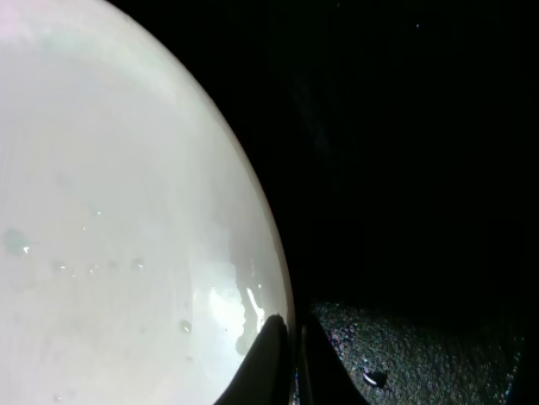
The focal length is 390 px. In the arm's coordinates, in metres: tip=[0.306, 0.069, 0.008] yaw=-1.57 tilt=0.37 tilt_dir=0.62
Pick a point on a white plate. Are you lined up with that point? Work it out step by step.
White plate: at (135, 279)
Going straight down, the gripper lands at: (298, 318)
Offset right in the picture ~ -0.052 m
Offset up in the picture ~ 0.008 m
Picture right, in the arm's axes = (cos(yaw), sin(yaw)) = (cos(-1.57), sin(-1.57)) = (0.001, -1.000)
Picture up, in the arm's axes = (-sin(yaw), cos(yaw)) = (1.000, 0.001)
Move = offset right * picture right + offset up * picture up = -0.052 * (0.001, -1.000) + 0.008 * (1.000, 0.001) = (0.008, 0.052) m
Goal = tip + move = (0.306, 0.069) + (0.008, 0.052) = (0.314, 0.121) m
Distance to move = sqrt(0.008**2 + 0.052**2) = 0.053 m
Lined up (within 0.02 m)? 0.053 >= 0.02, so no
